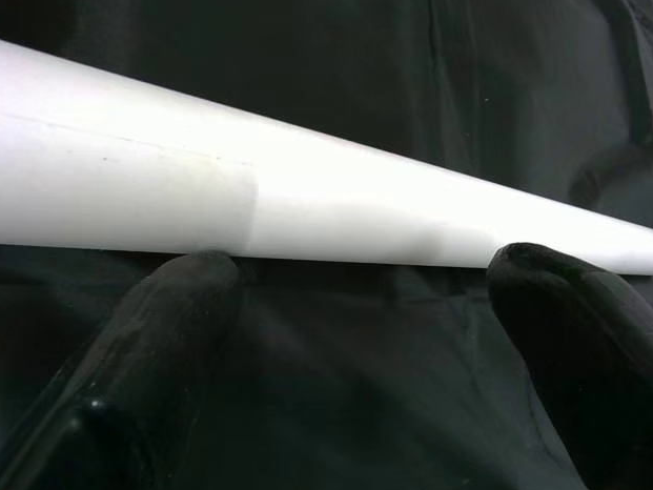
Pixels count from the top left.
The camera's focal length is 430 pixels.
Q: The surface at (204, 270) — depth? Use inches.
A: Its depth is about 3.2 inches.
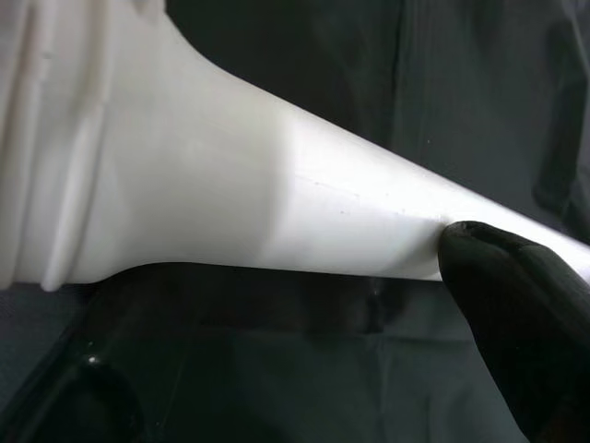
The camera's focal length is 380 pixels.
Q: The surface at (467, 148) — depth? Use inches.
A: Its depth is about 7.8 inches.
